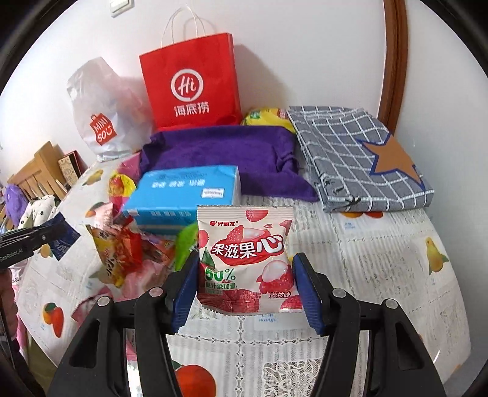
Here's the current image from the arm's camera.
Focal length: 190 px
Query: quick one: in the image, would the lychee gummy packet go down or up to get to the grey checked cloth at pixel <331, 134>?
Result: up
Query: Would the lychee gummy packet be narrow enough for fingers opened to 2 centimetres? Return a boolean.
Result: false
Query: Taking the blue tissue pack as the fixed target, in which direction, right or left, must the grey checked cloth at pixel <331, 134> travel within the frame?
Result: left
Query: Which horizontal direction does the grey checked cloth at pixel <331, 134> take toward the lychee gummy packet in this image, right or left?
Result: left
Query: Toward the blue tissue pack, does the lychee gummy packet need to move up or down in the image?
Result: up
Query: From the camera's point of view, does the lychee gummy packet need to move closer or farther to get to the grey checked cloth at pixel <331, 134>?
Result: farther
